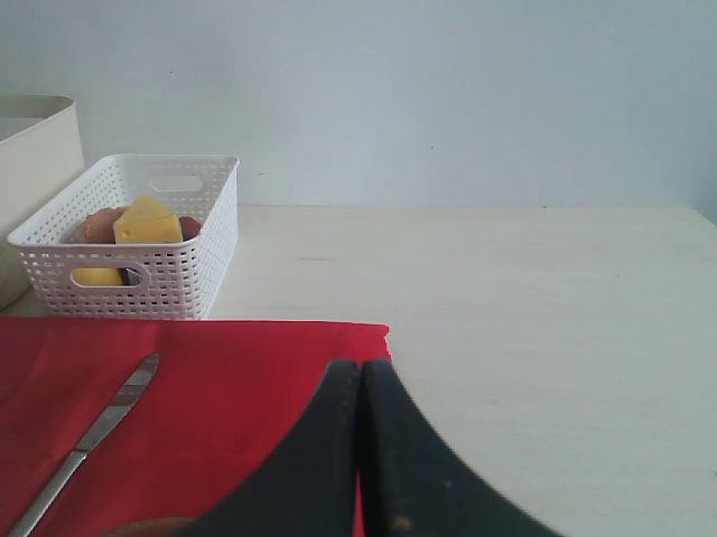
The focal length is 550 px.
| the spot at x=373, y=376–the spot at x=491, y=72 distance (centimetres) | 58 |
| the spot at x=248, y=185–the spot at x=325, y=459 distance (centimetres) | 64 |
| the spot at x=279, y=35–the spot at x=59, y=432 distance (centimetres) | 44 |
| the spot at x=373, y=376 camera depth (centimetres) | 11 |
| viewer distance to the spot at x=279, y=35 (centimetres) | 60 |
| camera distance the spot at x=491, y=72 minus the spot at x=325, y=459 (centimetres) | 54 |
